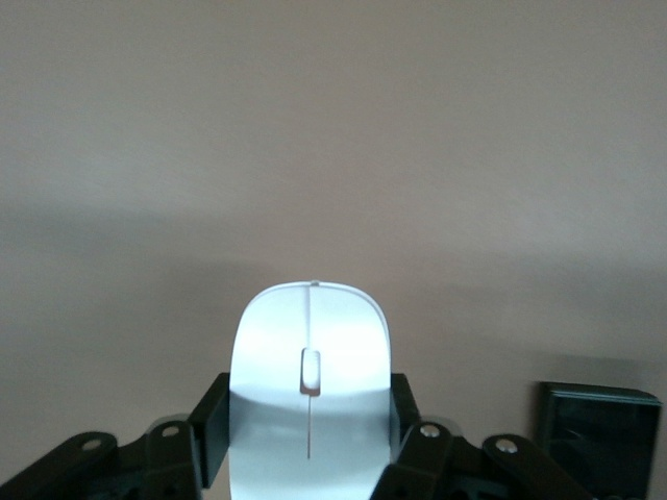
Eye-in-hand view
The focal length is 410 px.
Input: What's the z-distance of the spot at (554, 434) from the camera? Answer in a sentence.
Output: That's 267 mm.
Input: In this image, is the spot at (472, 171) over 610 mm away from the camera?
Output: no
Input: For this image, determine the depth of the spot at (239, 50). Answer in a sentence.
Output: It's 266 mm away.
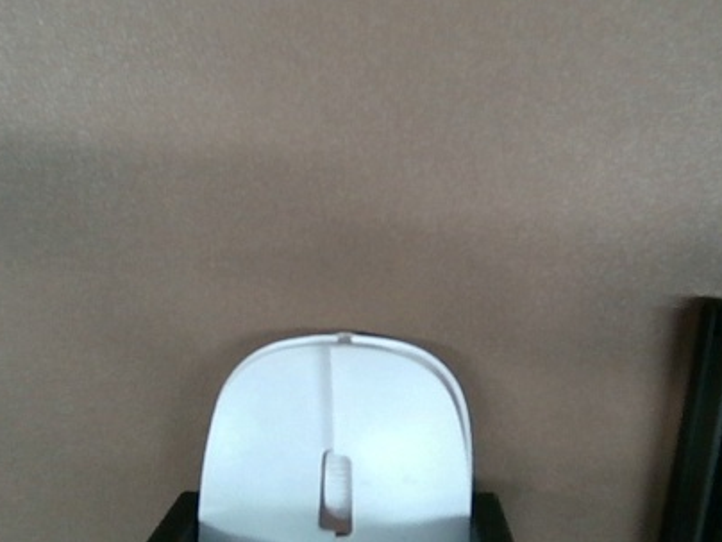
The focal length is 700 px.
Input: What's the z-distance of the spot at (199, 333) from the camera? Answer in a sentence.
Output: That's 153 mm.
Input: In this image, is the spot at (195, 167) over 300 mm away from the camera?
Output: no
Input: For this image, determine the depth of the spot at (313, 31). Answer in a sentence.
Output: It's 144 mm away.
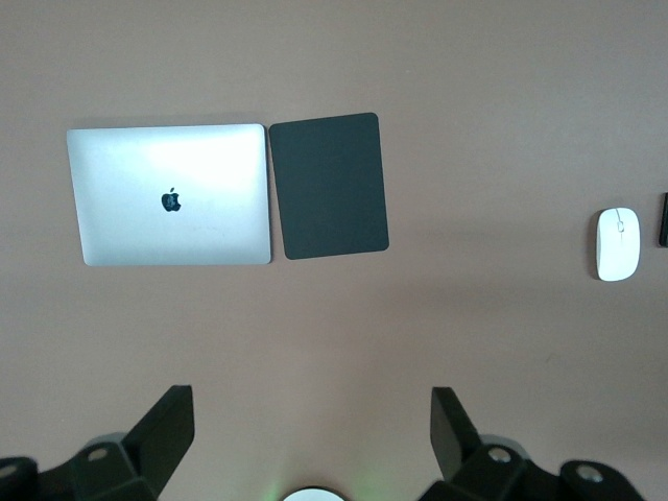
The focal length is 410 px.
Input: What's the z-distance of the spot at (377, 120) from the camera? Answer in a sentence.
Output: That's 599 mm.
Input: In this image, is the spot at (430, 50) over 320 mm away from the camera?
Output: yes
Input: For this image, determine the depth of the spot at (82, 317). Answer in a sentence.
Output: It's 673 mm away.
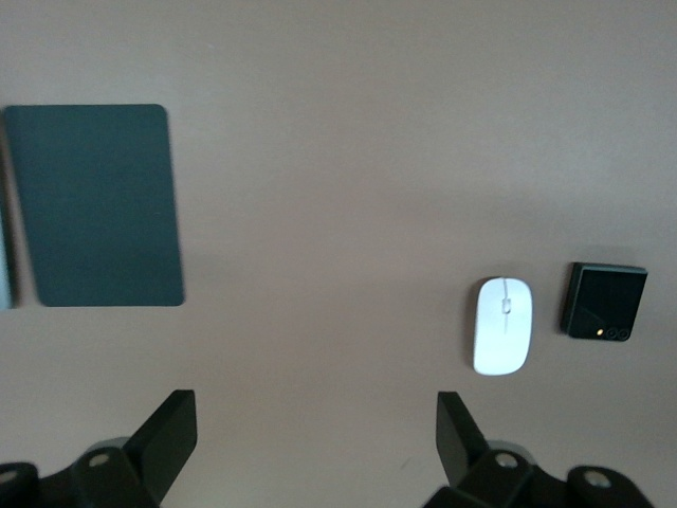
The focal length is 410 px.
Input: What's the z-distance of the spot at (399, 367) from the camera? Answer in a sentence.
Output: That's 468 mm.
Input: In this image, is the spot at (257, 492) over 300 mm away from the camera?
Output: yes
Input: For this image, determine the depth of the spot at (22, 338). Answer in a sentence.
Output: It's 454 mm away.
